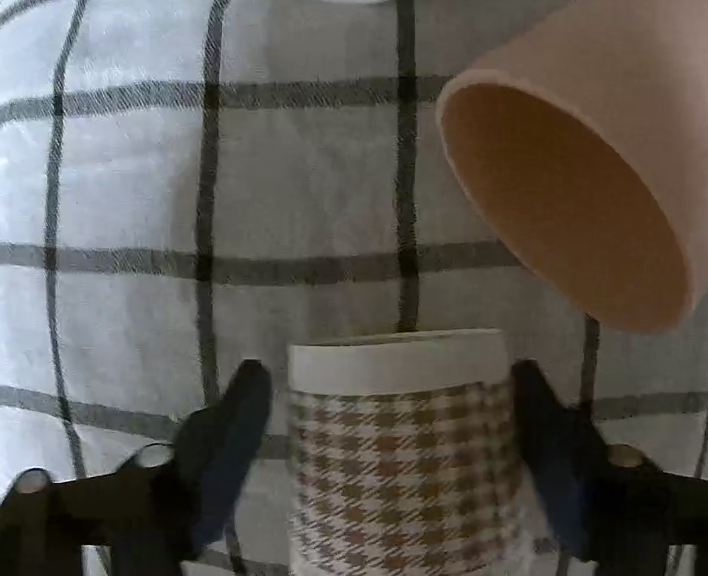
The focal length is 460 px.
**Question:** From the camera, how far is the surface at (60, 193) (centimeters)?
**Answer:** Looks like 13.1 cm.

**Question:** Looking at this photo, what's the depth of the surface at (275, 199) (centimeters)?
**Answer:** Estimated at 13.0 cm.

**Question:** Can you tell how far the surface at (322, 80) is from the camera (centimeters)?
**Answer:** 12.7 cm, roughly.

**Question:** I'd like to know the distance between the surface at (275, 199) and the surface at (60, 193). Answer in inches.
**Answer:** Roughly 3.1 in.

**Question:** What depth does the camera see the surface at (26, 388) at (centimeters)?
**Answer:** About 13.7 cm from the camera.

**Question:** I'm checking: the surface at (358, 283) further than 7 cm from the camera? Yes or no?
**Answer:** Yes

